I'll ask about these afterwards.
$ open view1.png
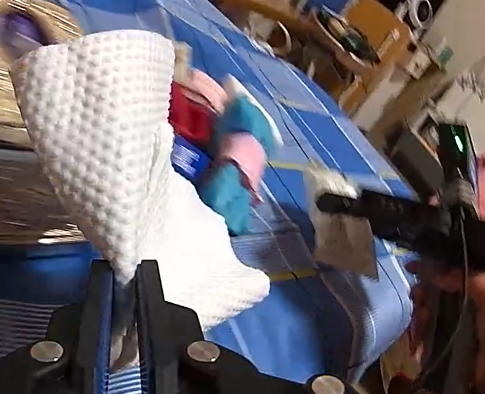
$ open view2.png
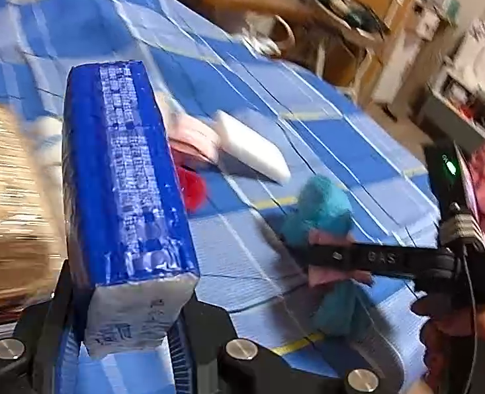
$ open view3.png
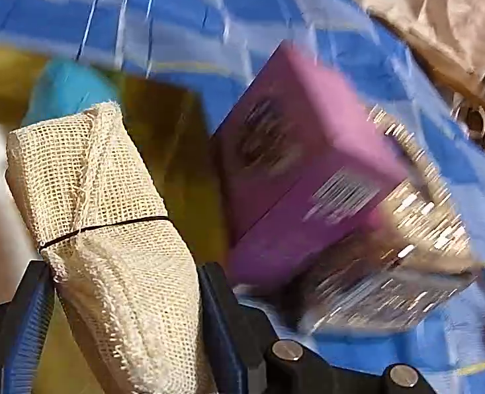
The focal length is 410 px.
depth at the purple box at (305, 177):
0.20 meters
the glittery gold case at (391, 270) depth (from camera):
0.22 meters
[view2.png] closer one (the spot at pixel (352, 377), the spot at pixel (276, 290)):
the spot at pixel (352, 377)
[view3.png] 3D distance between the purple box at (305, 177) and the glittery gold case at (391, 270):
0.08 meters
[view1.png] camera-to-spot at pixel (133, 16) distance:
0.58 meters
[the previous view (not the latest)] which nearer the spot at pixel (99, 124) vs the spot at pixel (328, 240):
the spot at pixel (99, 124)
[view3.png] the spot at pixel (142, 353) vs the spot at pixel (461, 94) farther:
the spot at pixel (461, 94)
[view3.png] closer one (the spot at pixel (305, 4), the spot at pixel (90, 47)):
the spot at pixel (90, 47)
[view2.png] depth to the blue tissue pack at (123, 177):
0.08 meters
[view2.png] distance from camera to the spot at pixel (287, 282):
0.37 meters
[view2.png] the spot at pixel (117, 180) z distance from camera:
0.08 meters
